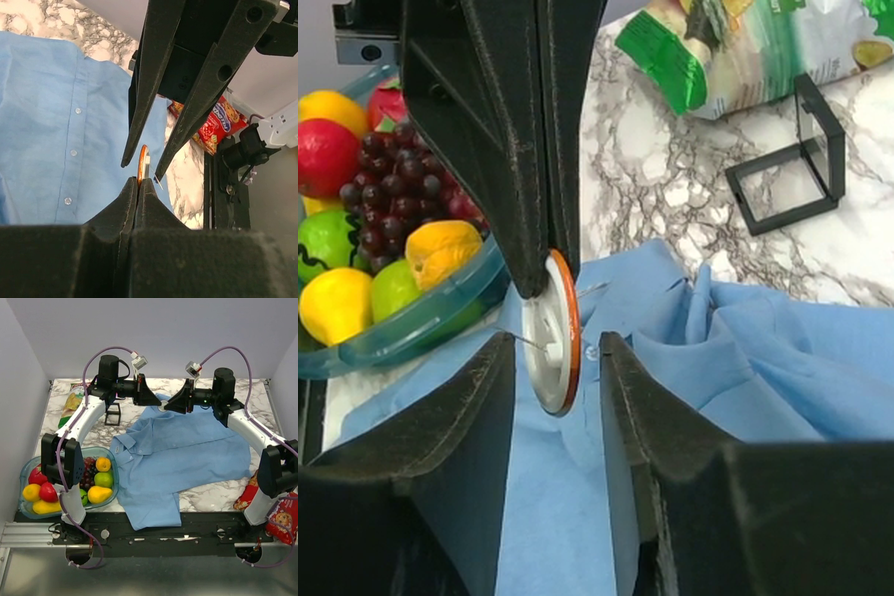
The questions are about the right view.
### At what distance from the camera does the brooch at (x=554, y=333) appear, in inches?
Depth: 5.6 inches.

